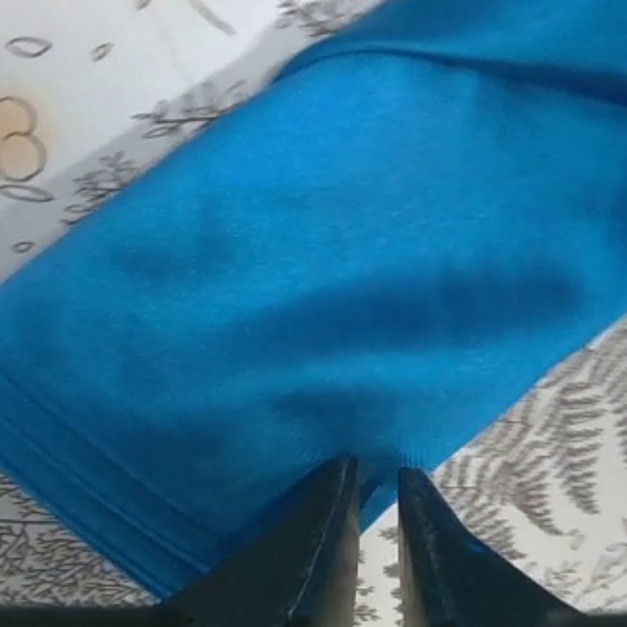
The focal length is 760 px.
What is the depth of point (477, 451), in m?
0.193
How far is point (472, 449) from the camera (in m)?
0.192
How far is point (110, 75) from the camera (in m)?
0.128
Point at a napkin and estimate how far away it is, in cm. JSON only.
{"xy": [472, 175], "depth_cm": 15.0}
